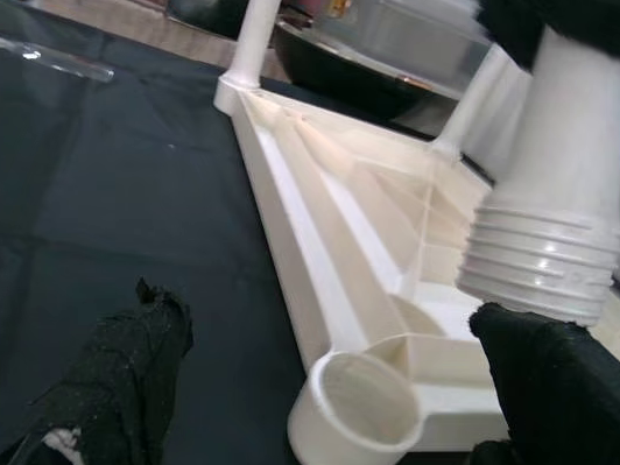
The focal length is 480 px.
the spot at pixel <12, 298> z-depth = 22.5 cm.
the spot at pixel <428, 147> distance from the spot at pixel <139, 96> = 41.8 cm.
deeper object, the spot at pixel <297, 82> vs the spot at pixel <234, 446> = The spot at pixel <297, 82>.
farthest of the spot at pixel <139, 96> and the spot at pixel <115, 120> = The spot at pixel <139, 96>.
distance camera to the spot at pixel <428, 147> = 72.6 cm.
the spot at pixel <115, 71> depth estimate = 57.6 cm.
